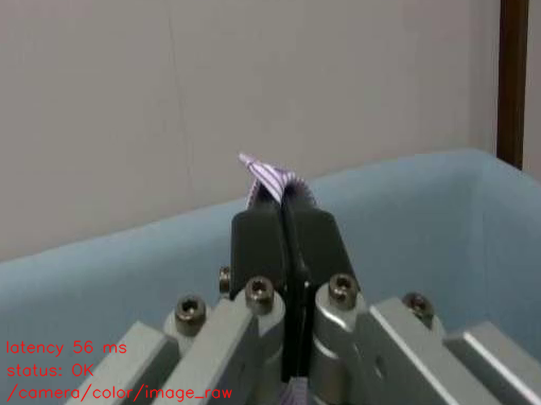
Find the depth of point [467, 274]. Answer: 76.3 cm
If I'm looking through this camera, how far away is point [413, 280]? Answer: 73.9 cm
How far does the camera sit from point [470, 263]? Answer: 76.0 cm
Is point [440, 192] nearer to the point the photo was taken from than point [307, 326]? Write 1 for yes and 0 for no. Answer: 0
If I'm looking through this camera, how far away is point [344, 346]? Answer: 9.6 cm
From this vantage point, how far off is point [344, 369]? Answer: 9.9 cm
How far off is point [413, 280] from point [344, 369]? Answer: 70.3 cm
